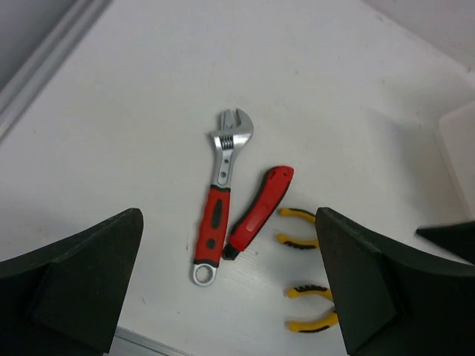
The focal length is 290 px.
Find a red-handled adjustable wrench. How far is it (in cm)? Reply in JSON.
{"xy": [233, 136], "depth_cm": 41.6}
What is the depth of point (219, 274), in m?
0.38
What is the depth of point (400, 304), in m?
0.07
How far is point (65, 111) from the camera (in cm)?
38.0
